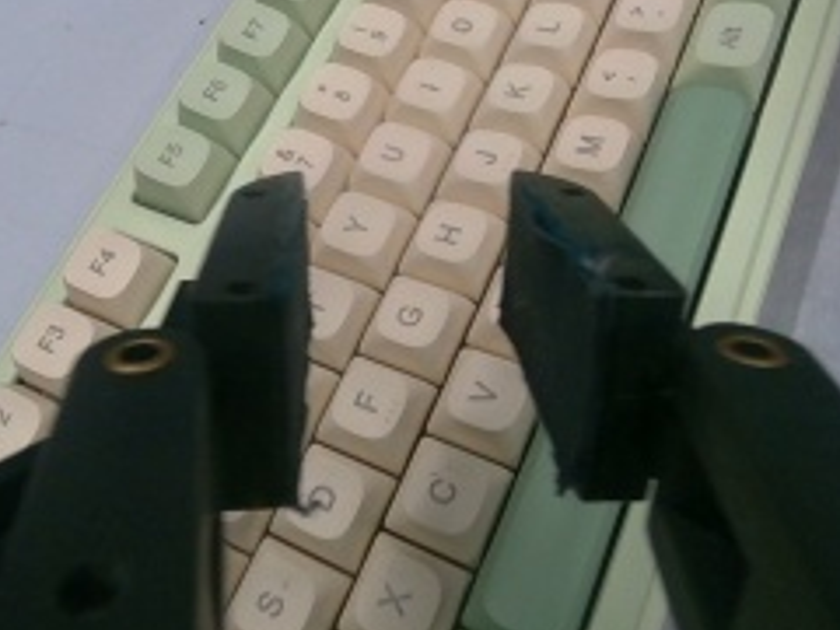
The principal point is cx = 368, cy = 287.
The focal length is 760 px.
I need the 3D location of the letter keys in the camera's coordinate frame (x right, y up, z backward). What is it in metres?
(0.008, -0.003, -0.147)

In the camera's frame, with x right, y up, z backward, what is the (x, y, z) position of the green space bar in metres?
(0.062, 0.025, -0.149)

